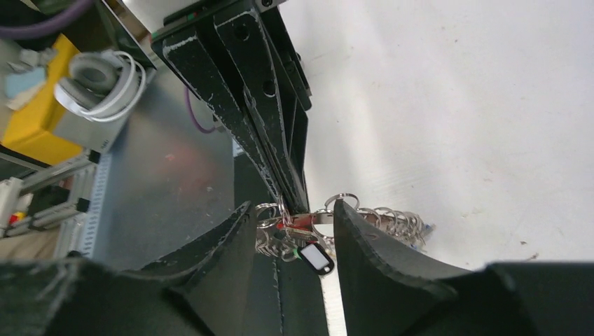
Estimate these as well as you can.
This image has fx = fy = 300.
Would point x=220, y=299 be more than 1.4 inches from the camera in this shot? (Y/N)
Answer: Y
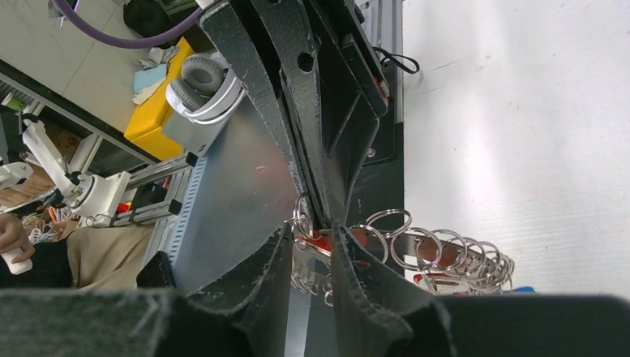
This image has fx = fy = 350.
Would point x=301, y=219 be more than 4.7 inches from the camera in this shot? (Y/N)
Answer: Y
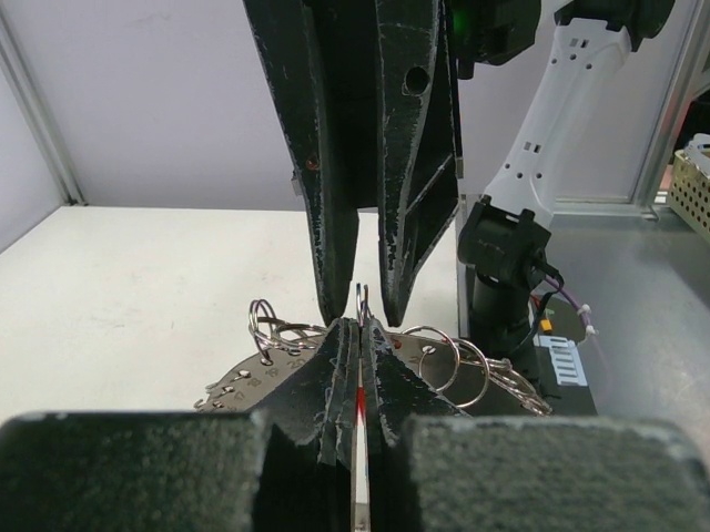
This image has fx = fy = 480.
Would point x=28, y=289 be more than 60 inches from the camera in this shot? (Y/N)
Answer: N
